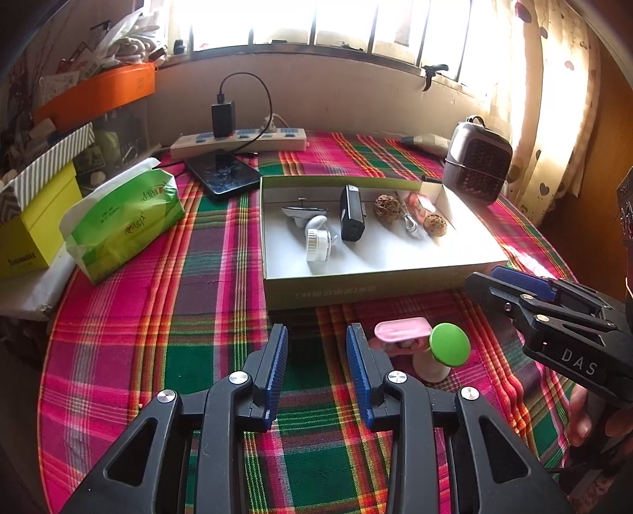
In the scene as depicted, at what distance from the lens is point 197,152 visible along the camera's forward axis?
36.6 centimetres

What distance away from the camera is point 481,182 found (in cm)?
30.9

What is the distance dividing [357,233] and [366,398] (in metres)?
0.177

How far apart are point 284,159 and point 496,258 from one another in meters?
0.337

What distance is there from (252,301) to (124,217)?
0.163m

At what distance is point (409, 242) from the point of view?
0.249 meters

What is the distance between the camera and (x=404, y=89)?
0.471 meters

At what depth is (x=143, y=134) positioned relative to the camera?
389 millimetres

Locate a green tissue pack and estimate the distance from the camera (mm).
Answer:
(122, 221), 183 mm

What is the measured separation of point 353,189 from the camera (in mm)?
259

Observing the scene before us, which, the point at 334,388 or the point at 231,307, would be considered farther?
the point at 231,307

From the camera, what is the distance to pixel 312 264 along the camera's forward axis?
8.39 inches

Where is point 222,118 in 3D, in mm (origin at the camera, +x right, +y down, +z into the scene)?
(-168, -269, 353)

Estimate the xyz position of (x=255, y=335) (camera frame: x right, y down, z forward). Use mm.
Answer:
(-43, 47, 164)

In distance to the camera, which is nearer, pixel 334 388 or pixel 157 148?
pixel 334 388

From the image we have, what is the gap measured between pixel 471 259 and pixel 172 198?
1.104 feet

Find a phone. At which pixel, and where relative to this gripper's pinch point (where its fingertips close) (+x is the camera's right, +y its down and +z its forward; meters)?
(224, 178), offset (-0.124, -0.157, 0.165)

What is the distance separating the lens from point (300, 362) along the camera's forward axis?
0.507ft

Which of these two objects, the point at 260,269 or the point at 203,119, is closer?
the point at 260,269
